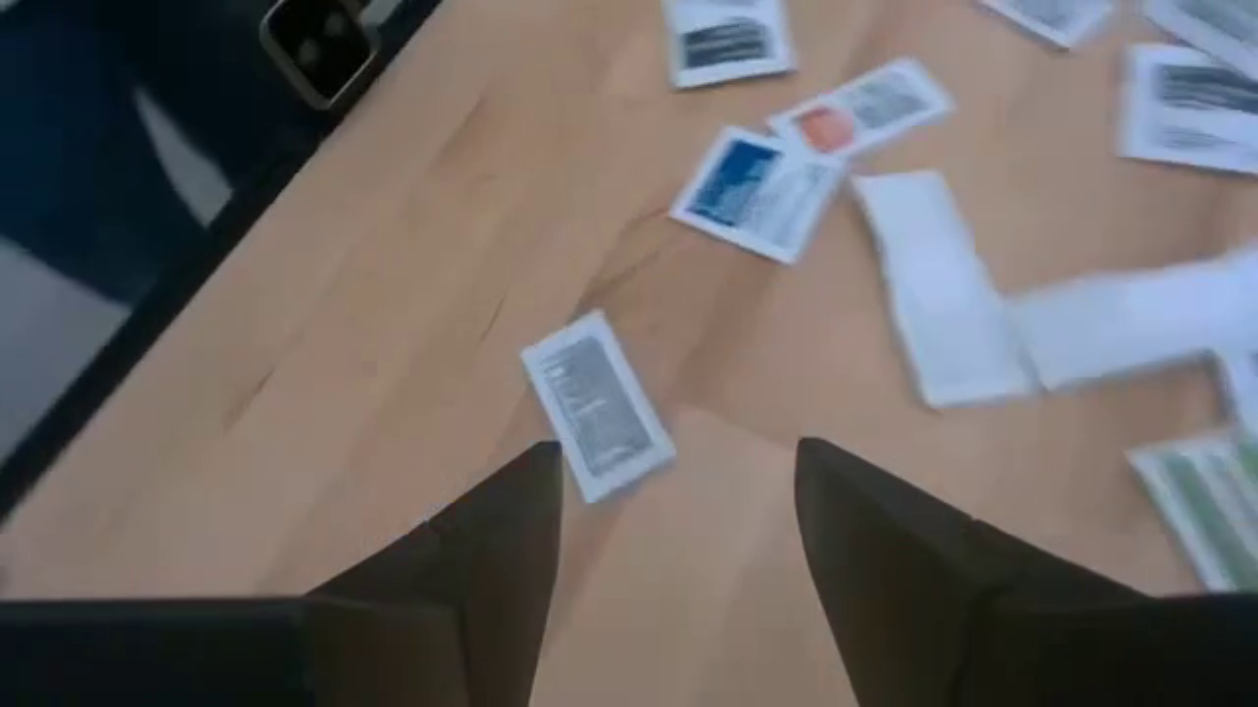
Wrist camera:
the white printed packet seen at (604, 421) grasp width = 3.2 cm
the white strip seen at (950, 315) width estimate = 3.4 cm
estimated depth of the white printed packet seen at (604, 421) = 21.2 cm
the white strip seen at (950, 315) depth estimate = 20.9 cm
